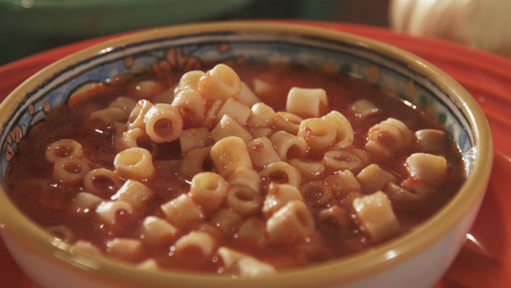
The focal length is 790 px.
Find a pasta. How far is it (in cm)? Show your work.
Position in the image: (377, 216)
Opposite edges: (363, 196), (390, 237)
Size in pixels = sqrt((390 - 363)**2 + (237 - 196)**2) = 49 px
Physical size ~ 1.2 cm
Distance = focal length * physical size / size in pixels = 790 * 1.2 / 49 = 19.3 cm
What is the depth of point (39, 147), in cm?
23.6
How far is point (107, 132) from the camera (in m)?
0.245
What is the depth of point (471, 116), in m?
0.217
